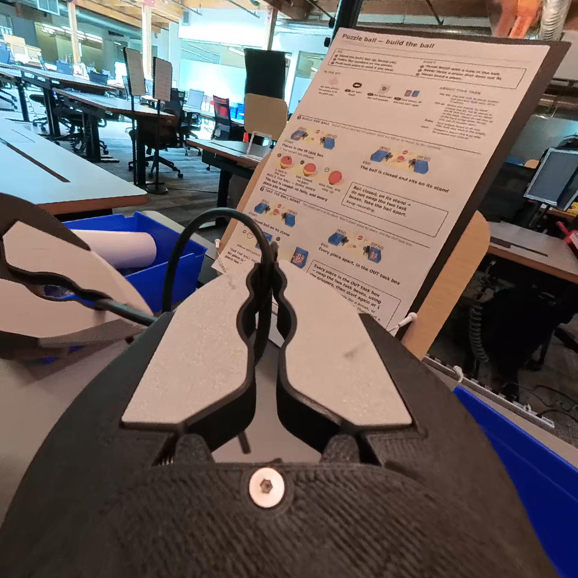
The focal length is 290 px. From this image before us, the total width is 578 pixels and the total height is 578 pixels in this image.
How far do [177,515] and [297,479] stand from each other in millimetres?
20

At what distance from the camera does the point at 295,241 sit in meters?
0.433

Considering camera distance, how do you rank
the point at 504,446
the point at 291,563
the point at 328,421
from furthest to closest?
the point at 504,446 > the point at 328,421 > the point at 291,563

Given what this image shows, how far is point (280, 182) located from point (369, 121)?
14.9 cm

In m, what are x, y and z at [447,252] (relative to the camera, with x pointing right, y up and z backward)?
(0.187, 0.045, -0.366)

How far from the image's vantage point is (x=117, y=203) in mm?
799

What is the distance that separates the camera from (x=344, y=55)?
457mm

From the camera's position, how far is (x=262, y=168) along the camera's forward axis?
46.9cm

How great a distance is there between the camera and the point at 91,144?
11.088 feet

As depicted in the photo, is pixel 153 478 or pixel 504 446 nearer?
pixel 153 478

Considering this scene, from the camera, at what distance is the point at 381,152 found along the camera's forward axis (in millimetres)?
408

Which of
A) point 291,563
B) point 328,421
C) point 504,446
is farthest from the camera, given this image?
point 504,446

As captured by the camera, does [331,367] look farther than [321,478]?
Yes

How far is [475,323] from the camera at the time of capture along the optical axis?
158.4 centimetres

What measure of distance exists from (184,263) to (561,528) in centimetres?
56.3

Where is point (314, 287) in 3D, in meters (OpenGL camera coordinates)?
(0.009, 0.001, -0.109)

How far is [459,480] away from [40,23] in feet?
24.859

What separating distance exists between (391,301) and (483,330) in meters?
1.802

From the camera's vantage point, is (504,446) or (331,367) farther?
(504,446)

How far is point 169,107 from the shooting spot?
11.204ft

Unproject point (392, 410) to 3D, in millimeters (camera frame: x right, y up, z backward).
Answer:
(23, -27, -69)

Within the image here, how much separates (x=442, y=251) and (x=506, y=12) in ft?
19.142

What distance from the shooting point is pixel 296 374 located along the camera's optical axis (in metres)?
0.076
